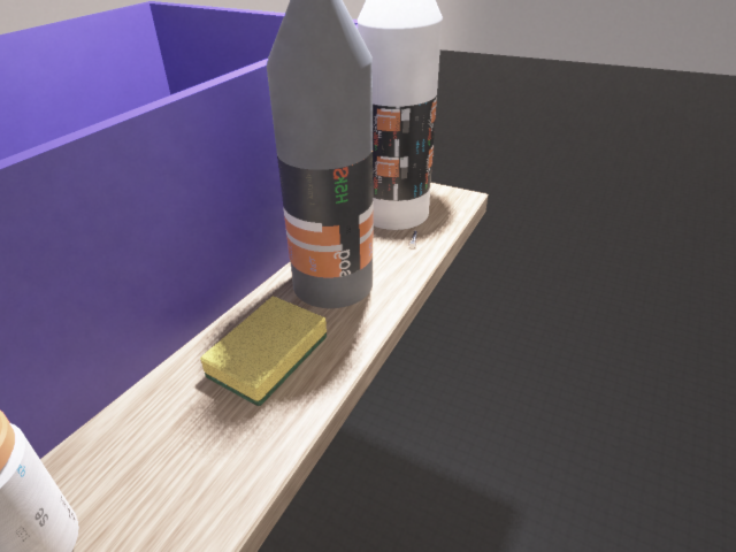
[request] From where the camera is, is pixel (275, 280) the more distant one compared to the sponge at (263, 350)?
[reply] Yep
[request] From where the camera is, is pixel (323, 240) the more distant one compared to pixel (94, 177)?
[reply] Yep
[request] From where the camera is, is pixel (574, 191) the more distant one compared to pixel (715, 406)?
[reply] Yep
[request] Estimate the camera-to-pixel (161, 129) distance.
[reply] ~39.7 cm
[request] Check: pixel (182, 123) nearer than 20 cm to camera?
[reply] Nope
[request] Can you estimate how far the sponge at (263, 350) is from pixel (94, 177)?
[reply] ~19.4 cm
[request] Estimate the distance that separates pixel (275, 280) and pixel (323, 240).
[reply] ~11.5 cm
